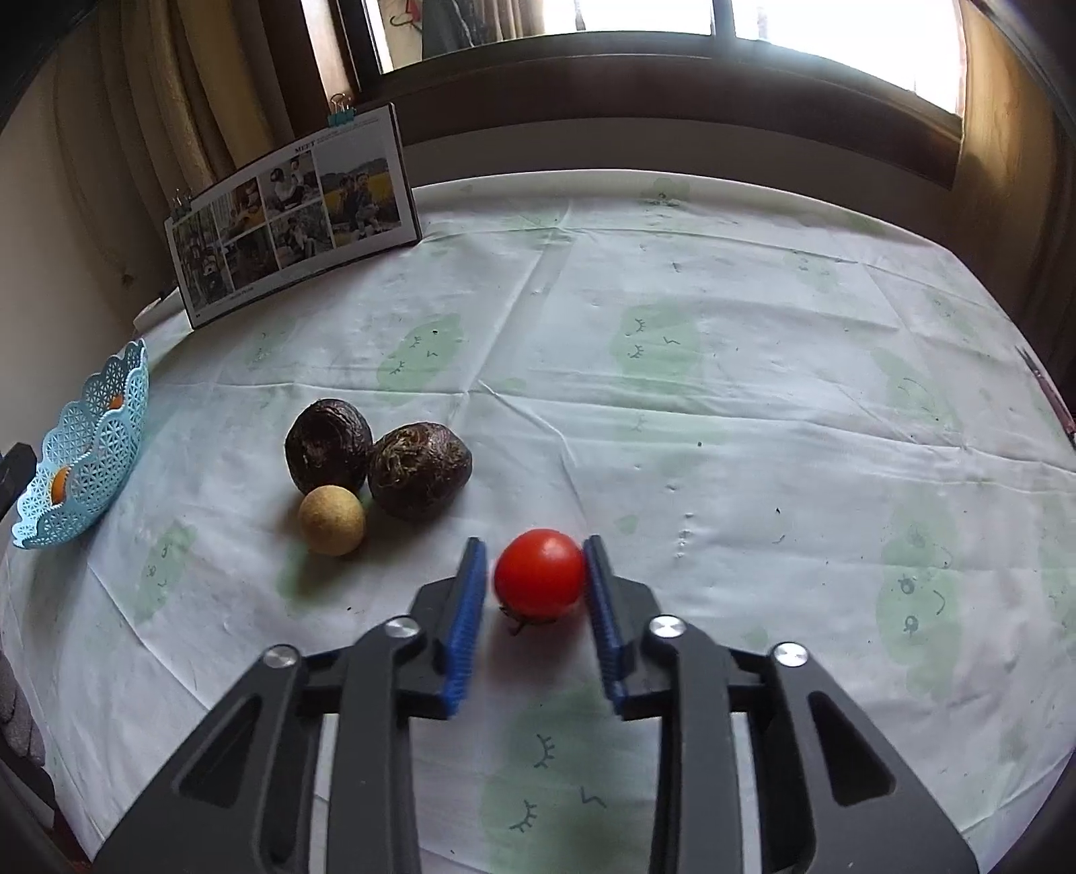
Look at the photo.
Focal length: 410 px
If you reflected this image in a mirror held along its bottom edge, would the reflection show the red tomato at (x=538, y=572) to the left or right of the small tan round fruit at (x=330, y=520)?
Right.
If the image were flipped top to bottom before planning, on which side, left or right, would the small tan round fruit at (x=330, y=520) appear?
Left.
